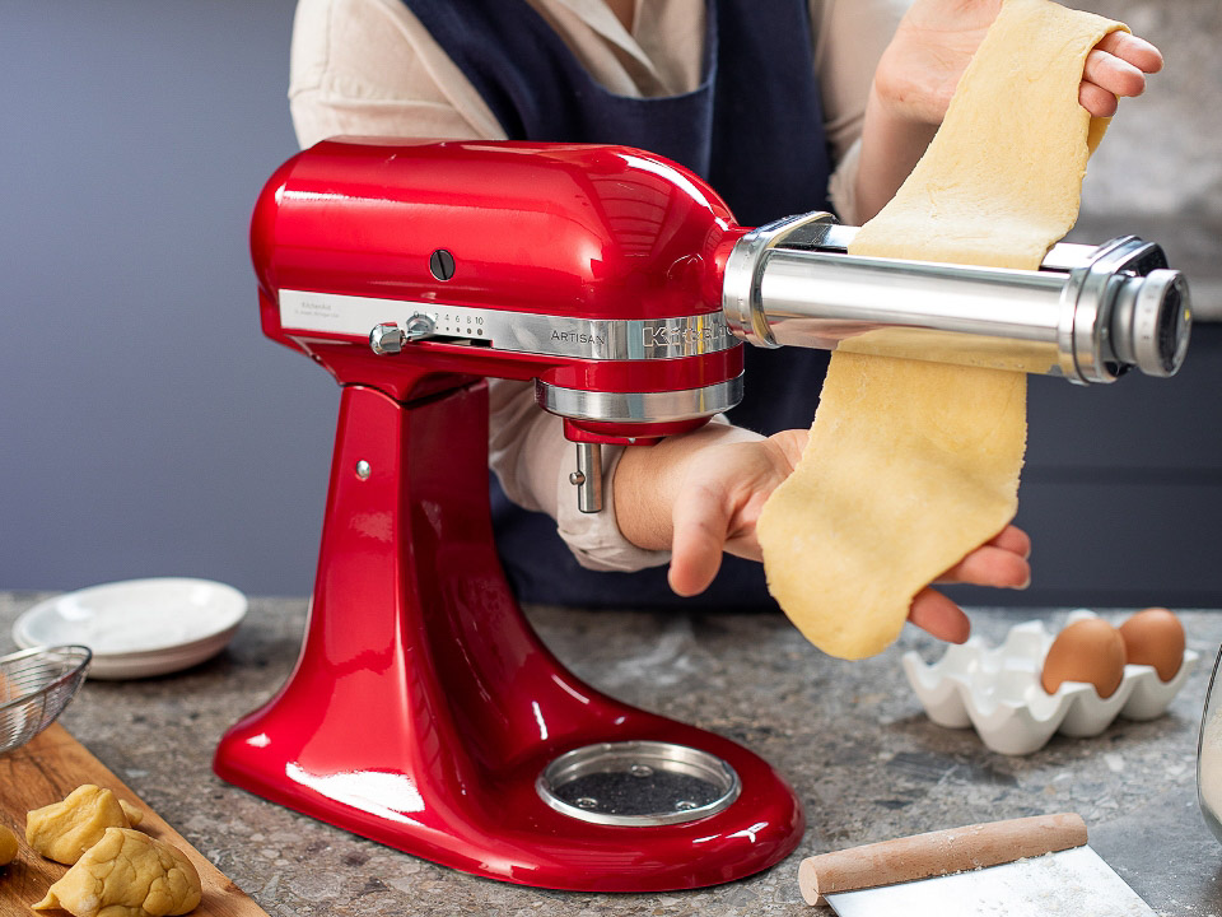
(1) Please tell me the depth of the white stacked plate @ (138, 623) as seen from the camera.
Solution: 136.9cm
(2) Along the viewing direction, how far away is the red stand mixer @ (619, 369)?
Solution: 97.9cm
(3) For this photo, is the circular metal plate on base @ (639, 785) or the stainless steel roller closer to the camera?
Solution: the stainless steel roller
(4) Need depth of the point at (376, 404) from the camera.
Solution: 109.9cm
